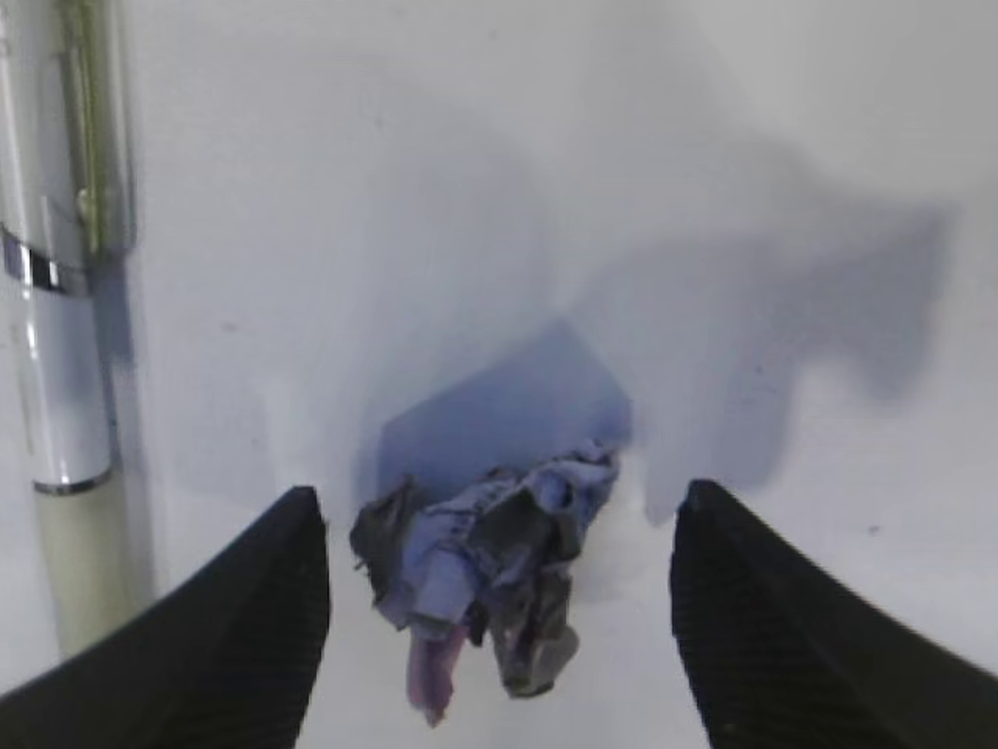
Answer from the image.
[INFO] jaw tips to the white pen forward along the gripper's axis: 1.5 centimeters
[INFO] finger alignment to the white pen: Left 6.4 centimeters, then up 4.8 centimeters
